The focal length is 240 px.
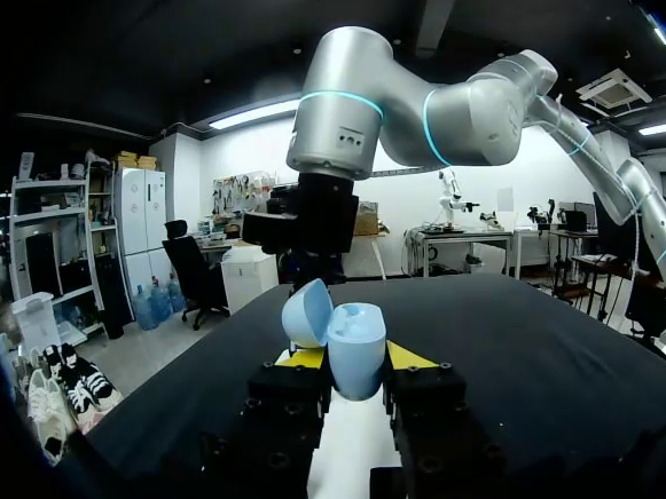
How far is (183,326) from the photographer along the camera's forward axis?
7.037 feet

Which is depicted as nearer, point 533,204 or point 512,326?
point 512,326

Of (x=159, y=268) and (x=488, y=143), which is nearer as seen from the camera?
(x=488, y=143)

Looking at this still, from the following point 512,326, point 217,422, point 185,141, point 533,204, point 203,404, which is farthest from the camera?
point 185,141

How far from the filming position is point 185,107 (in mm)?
2781

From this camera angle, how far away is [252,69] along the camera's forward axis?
2.558 metres

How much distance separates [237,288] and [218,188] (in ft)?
6.553

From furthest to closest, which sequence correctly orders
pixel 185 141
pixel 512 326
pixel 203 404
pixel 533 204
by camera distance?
pixel 185 141 > pixel 533 204 > pixel 512 326 > pixel 203 404

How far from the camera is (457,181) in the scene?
275.7 cm

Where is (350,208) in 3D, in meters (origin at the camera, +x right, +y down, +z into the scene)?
(0.017, -0.042, 0.248)

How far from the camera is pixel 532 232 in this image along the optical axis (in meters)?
2.067

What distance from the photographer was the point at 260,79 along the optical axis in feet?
8.579

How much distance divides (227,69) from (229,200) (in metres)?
2.000

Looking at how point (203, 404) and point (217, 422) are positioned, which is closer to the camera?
point (217, 422)

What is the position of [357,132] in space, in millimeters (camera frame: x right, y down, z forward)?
(21, -115, 216)

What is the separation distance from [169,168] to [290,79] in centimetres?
215.6

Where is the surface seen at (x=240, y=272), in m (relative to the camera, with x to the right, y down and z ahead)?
(-0.868, 0.214, 2.134)

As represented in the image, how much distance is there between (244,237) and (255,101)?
3.376 m

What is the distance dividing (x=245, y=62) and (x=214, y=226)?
2.438m

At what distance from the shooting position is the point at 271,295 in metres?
0.604

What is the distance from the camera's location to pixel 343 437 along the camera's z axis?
154 mm

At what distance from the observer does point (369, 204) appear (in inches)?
95.95

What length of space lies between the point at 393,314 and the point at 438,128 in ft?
1.071
